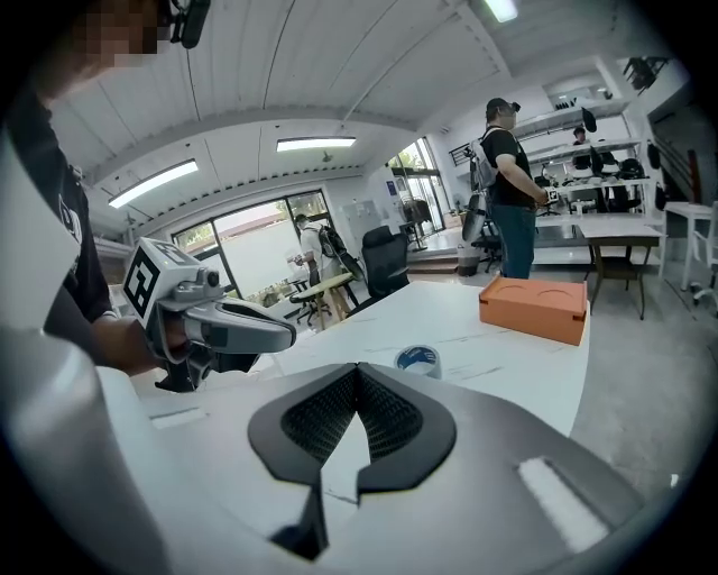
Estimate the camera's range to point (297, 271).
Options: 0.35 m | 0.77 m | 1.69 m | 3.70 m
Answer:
3.70 m
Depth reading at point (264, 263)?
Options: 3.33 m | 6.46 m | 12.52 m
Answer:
3.33 m
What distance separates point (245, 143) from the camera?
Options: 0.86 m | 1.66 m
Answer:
1.66 m
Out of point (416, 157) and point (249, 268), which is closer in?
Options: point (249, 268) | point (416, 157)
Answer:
point (249, 268)
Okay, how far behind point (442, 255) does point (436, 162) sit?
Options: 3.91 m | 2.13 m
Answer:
2.13 m
